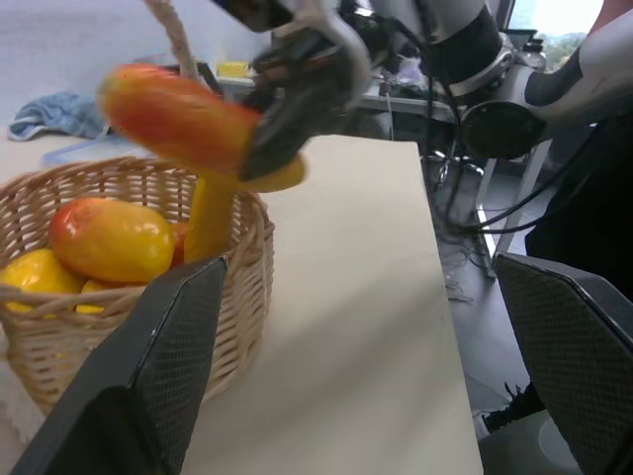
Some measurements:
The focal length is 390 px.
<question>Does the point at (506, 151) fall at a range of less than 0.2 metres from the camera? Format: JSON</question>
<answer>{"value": false}</answer>
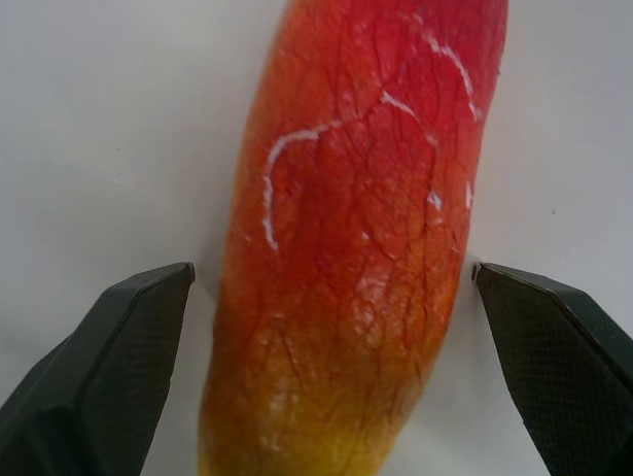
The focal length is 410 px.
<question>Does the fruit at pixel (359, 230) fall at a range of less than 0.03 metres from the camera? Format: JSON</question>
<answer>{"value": false}</answer>
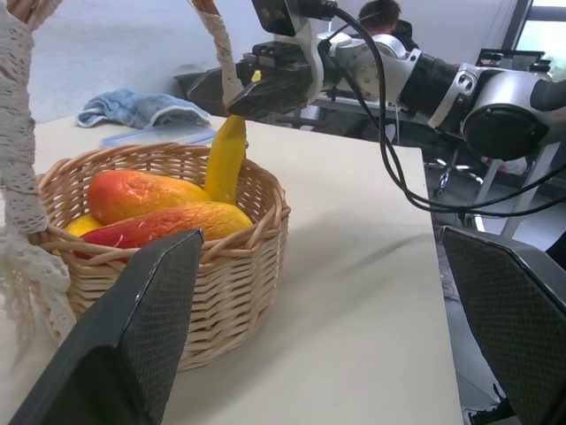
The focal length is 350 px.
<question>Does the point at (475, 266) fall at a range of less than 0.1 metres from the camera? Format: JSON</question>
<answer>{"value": true}</answer>
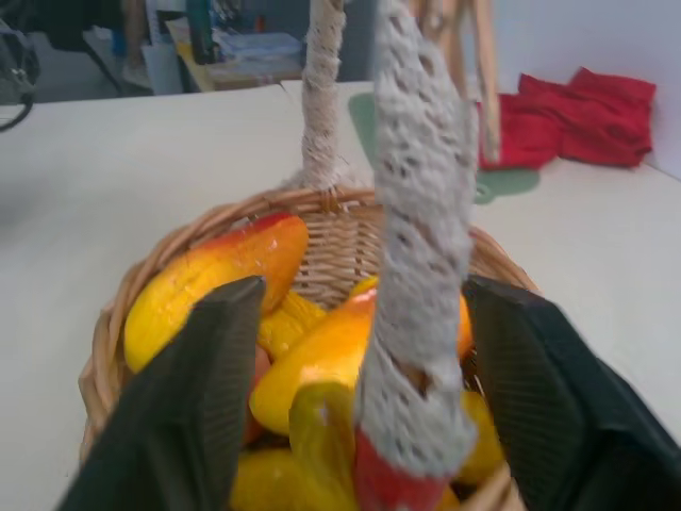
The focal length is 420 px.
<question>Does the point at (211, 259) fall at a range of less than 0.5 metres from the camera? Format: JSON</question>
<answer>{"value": true}</answer>
